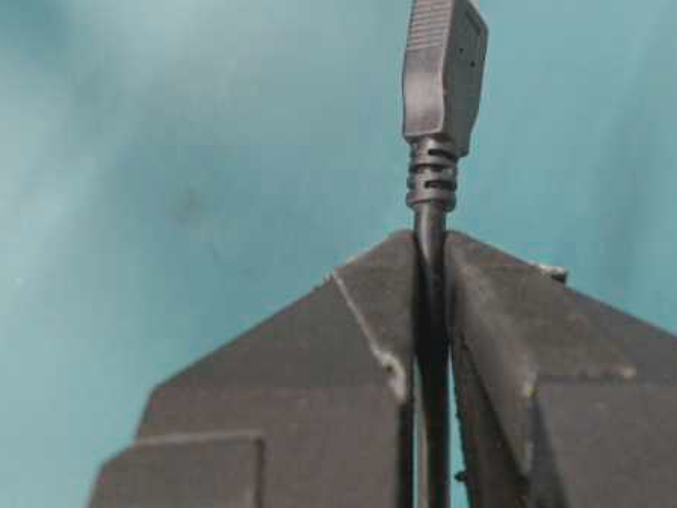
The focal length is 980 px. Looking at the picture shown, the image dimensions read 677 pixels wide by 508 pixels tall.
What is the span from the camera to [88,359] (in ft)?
0.718

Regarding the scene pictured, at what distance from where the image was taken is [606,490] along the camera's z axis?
0.066m

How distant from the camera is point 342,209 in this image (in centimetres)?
23.1

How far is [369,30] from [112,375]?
10.3 centimetres

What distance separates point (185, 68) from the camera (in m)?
0.238

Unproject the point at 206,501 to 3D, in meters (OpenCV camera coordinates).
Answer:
(-0.009, 0.016, 0.066)

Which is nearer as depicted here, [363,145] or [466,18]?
[466,18]

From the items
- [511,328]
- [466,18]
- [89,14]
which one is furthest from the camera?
[89,14]

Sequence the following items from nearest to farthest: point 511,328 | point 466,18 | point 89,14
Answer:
point 511,328
point 466,18
point 89,14

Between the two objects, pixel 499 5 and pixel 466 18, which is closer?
pixel 466 18

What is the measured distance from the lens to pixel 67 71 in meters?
0.236

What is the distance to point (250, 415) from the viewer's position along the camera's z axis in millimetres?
75

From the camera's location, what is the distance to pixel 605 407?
0.075 meters

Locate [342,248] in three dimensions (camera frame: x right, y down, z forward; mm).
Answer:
(1, -1, 229)

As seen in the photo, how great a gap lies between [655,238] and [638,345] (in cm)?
15.5

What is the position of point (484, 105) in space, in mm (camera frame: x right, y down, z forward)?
(36, -37, 241)

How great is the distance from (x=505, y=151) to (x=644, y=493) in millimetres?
178

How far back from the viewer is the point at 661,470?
0.068m

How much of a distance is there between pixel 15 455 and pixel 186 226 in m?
0.062

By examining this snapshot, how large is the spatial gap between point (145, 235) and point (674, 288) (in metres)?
0.125

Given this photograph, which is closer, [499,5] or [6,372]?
[6,372]

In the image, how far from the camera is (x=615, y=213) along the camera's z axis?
23.6 centimetres

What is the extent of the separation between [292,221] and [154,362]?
45 mm
